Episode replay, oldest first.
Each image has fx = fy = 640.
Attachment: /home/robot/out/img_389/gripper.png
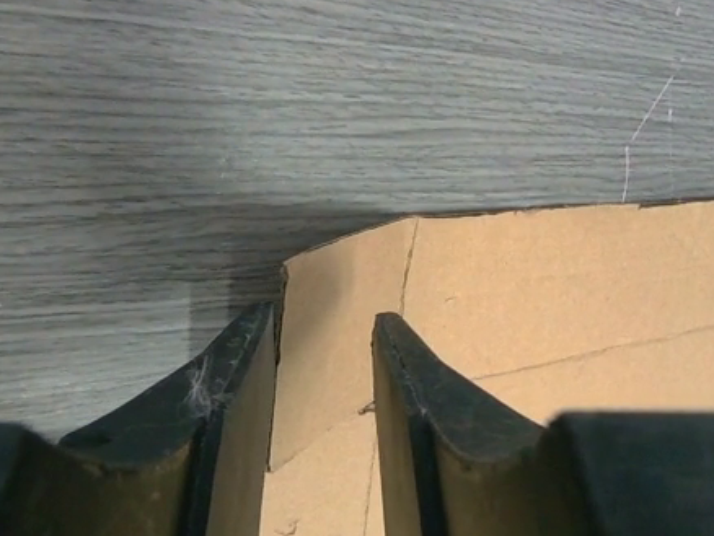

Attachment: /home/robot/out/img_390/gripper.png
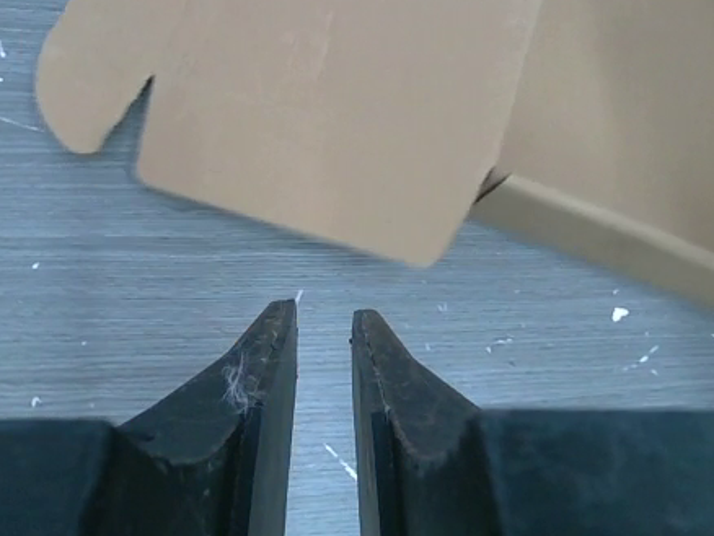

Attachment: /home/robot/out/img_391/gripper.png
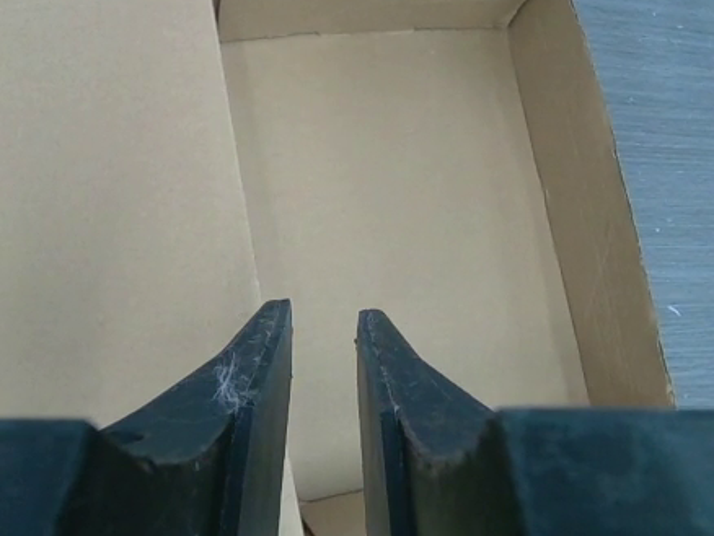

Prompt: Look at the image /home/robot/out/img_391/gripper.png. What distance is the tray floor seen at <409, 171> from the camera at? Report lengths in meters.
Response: 0.360 m

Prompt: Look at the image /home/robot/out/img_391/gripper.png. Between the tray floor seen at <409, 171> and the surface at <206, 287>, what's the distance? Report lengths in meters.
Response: 0.151 m

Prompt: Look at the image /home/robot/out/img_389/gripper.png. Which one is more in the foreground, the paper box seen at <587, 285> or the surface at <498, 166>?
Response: the surface at <498, 166>

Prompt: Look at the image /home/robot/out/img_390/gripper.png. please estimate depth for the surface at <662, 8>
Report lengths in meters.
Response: 0.408 m

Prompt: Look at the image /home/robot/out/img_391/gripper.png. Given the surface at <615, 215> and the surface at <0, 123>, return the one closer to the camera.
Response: the surface at <0, 123>

